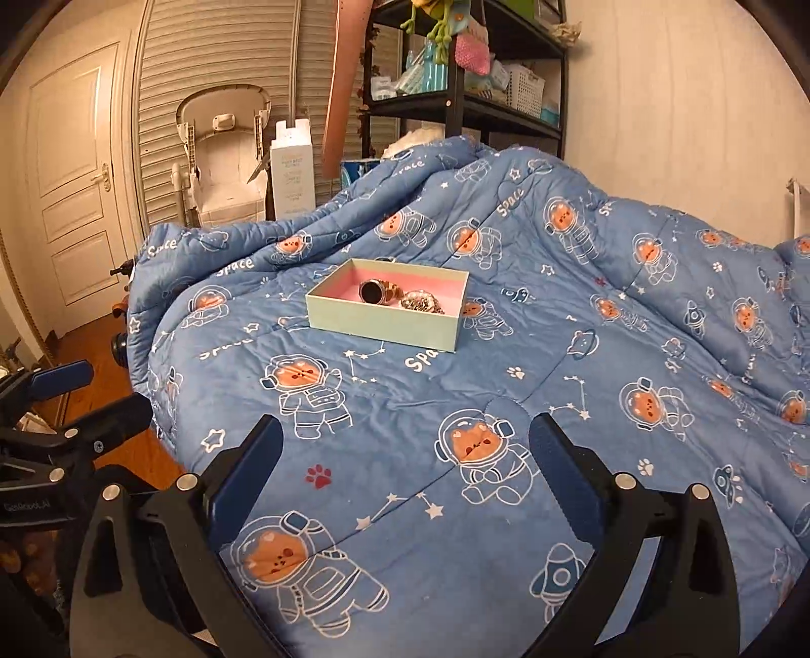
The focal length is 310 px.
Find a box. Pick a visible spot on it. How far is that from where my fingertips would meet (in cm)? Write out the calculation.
Where the fingertips would meet: at (406, 412), depth ≈ 12.9 cm
Box: at (335, 307), depth ≈ 38.6 cm
Forward = object depth − fingertip depth = 38.6 − 12.9 = 25.7 cm
Right of the fingertips ≈ -8.7 cm
Down from the fingertips ≈ -6.1 cm
Total distance = √(forward² + right² + down²) = √(25.7² + (-8.7)² + (-6.1)²) = 27.8 cm
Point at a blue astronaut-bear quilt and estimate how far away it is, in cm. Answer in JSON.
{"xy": [406, 526], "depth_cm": 18.9}
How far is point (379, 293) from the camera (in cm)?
45.7
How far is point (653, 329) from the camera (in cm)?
42.0
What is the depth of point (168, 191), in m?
1.097
